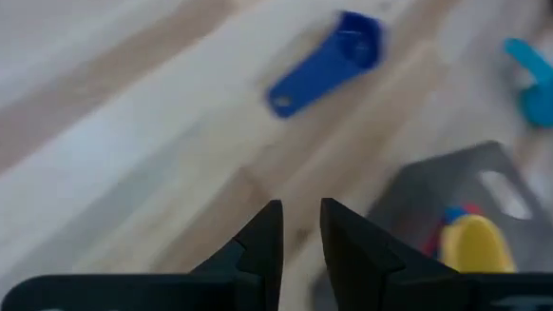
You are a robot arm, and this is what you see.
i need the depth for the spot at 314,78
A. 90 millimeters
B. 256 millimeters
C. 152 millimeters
B.
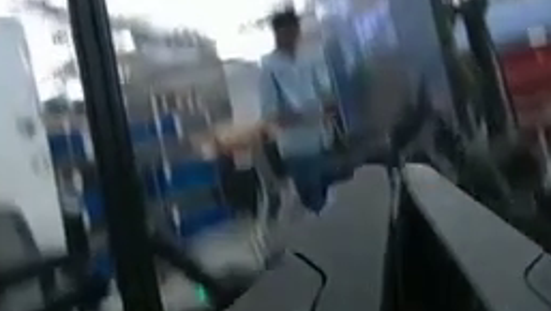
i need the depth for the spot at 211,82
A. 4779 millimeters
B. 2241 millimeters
A.
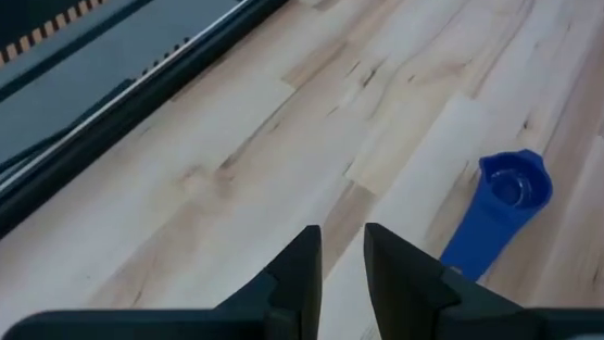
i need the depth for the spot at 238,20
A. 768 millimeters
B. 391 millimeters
B.
